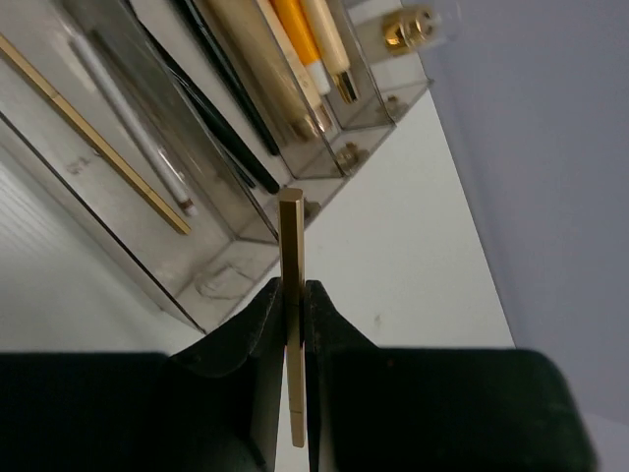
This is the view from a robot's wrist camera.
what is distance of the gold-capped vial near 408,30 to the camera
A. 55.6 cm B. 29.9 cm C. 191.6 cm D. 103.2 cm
B.
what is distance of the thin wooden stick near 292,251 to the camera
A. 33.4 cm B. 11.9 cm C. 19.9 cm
B.
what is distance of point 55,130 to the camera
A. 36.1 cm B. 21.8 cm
B.
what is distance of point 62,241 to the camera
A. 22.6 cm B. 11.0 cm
A.
